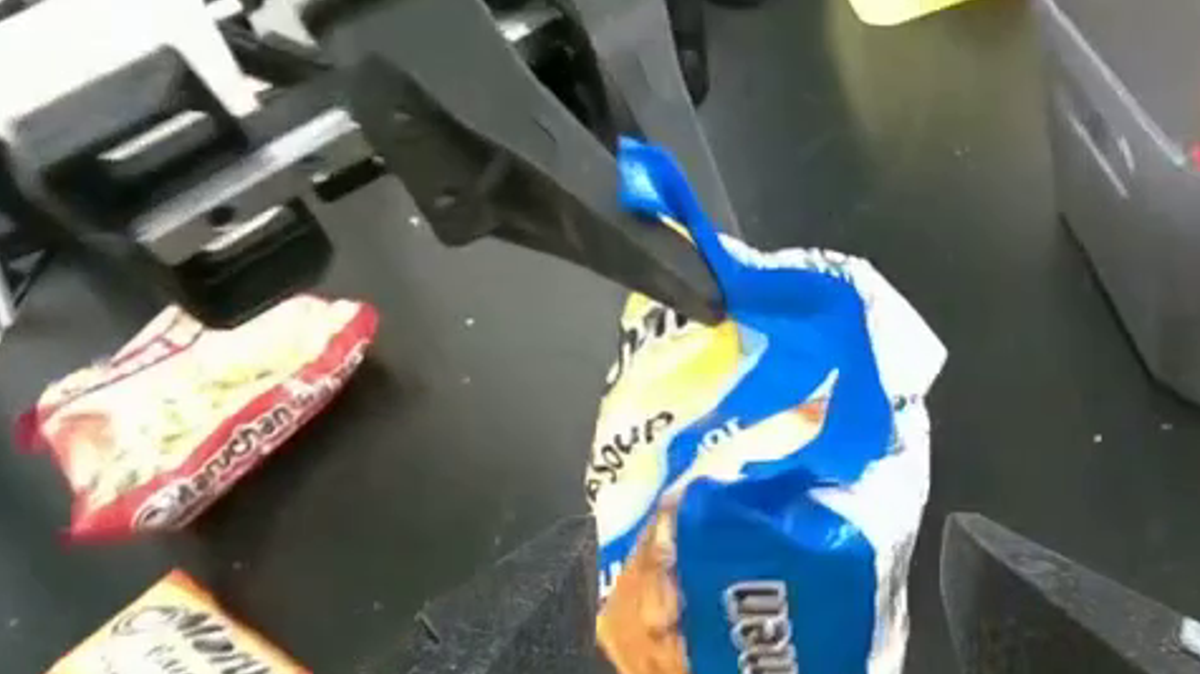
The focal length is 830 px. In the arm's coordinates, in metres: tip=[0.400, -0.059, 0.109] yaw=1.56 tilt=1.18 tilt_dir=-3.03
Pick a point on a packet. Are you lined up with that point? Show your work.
Packet: at (759, 465)
Spot straight below the gripper: (813, 613)
Offset right in the image ≈ -0.003 m
Offset up in the image ≈ 0.015 m
Image right, in the arm's axes = (cos(yaw), sin(yaw)) = (cos(1.56), sin(1.56)) = (0.011, 1.000)
Image up, in the arm's axes = (-sin(yaw), cos(yaw)) = (-1.000, 0.011)
Move = offset right × image right + offset up × image up = -0.003 × (0.011, 1.000) + 0.015 × (-1.000, 0.011) = (-0.015, -0.003) m
Target = tip + move = (0.400, -0.059) + (-0.015, -0.003) = (0.385, -0.062) m
Distance to move = √((-0.015)² + (-0.003)²) = 0.015 m
Lined up (within 0.02 m)? 0.015 < 0.02, so yes
